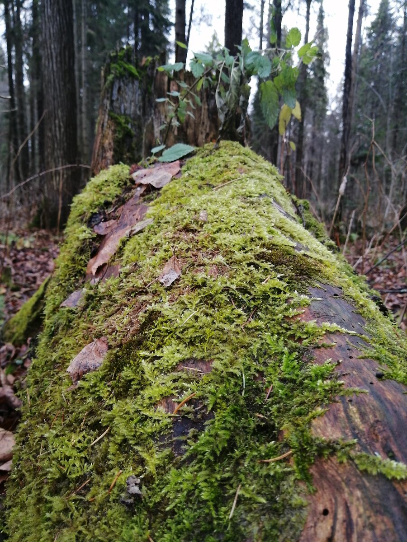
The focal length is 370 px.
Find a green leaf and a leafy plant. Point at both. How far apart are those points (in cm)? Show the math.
Green leaf: at (269, 102), depth ≈ 80.6 cm
Leafy plant: at (238, 86), depth ≈ 86.4 cm
Offset in the image plane ≈ 9.1 cm
Depth offset = 86.4 − 80.6 = 5.8 cm
Straight-line distance = √(offset in the image plane² + depth offset²) = √(9.1² + 5.8²) = 10.8 cm
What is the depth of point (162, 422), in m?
0.400
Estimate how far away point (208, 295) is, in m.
0.491
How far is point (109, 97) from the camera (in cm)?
108.1
